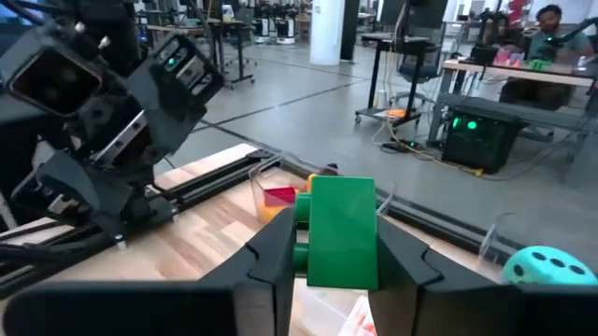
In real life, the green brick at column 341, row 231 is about 0.032 metres long.
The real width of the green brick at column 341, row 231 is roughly 0.019 metres.
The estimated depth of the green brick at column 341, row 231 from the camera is 0.087 metres.
